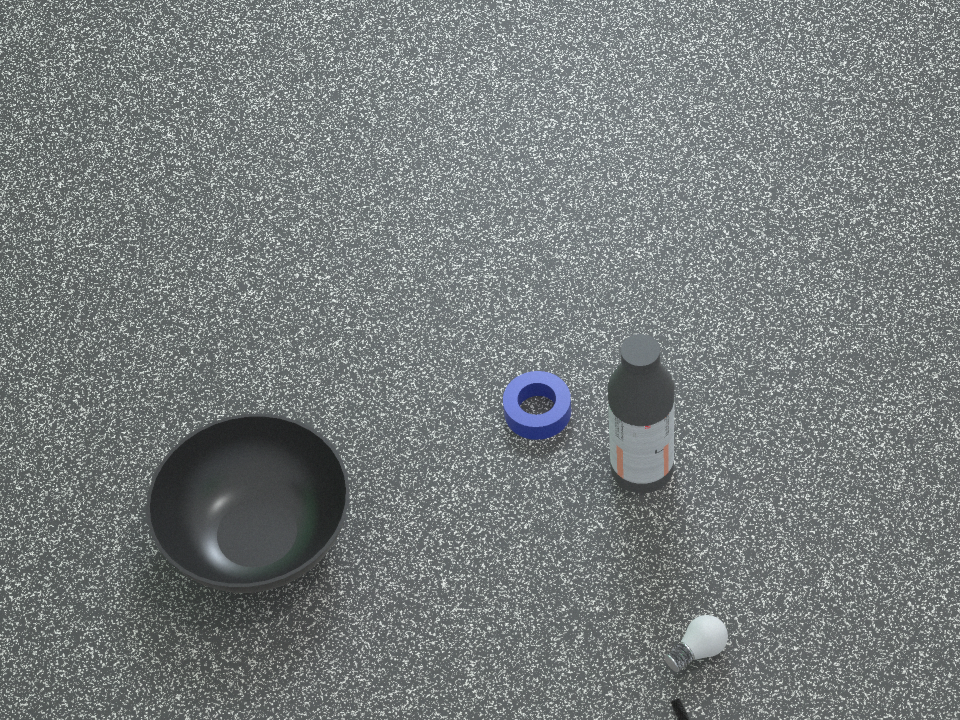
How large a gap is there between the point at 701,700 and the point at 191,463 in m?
0.455

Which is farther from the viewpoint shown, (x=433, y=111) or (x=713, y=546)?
(x=433, y=111)

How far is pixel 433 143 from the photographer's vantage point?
86.37 inches

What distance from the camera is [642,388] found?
1.858 m

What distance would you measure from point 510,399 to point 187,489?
275mm

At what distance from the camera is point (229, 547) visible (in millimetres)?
1954

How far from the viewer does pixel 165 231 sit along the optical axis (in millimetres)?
2154

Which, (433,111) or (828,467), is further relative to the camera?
(433,111)

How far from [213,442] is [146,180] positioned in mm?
329

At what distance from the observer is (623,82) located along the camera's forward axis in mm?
2222

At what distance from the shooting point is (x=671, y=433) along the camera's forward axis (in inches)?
75.53

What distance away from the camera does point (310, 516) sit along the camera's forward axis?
1.963m

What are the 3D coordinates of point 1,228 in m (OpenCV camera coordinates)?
(-0.428, -0.118, 2.168)

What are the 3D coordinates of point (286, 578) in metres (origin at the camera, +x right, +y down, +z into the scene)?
(-0.150, 0.169, 1.877)

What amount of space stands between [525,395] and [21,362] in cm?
43.7

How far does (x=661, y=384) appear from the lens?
6.118 feet

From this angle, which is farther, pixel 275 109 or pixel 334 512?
pixel 275 109

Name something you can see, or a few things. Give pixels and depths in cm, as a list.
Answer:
- bottle (641, 417): 187.4 cm
- bowl (248, 502): 197.8 cm
